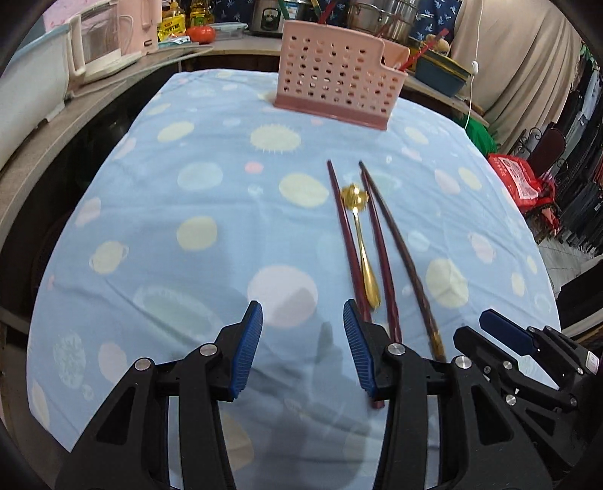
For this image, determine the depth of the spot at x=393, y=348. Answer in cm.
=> 7.5 cm
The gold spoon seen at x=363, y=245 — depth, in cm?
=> 19.2 cm
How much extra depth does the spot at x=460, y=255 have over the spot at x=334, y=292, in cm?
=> 3.9 cm
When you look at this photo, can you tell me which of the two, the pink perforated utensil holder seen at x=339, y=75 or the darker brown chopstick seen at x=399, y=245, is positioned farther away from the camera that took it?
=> the pink perforated utensil holder
